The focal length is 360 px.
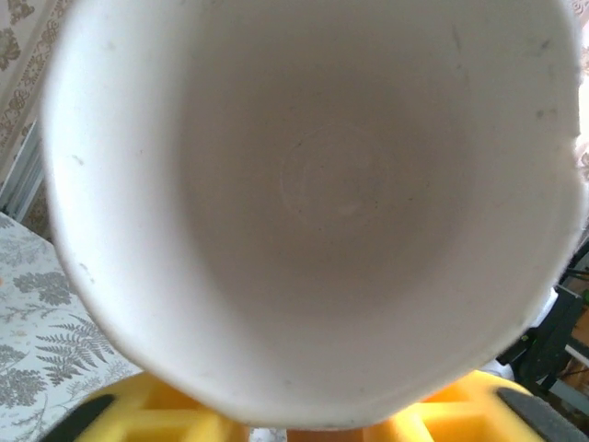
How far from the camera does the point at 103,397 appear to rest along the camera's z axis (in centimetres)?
6.3

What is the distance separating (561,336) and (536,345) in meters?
0.04

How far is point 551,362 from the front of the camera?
1.416 ft

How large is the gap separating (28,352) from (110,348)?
0.11 m

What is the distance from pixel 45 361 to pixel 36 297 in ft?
0.44

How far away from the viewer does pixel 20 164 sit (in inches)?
28.45

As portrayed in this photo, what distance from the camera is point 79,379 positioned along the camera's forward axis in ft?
1.55

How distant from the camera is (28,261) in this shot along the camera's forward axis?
618 mm

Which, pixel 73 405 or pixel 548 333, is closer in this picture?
pixel 548 333

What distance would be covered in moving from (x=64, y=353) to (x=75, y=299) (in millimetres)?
129

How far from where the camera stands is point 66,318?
1.823ft

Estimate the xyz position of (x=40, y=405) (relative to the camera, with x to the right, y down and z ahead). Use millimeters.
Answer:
(-300, 214, 413)

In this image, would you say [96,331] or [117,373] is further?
[96,331]

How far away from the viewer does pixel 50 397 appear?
42.8 cm

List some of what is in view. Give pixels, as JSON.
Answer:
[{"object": "mug", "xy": [313, 203]}]

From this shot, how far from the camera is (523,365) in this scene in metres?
0.41

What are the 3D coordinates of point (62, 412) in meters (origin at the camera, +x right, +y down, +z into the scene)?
(-0.279, 0.226, 0.420)
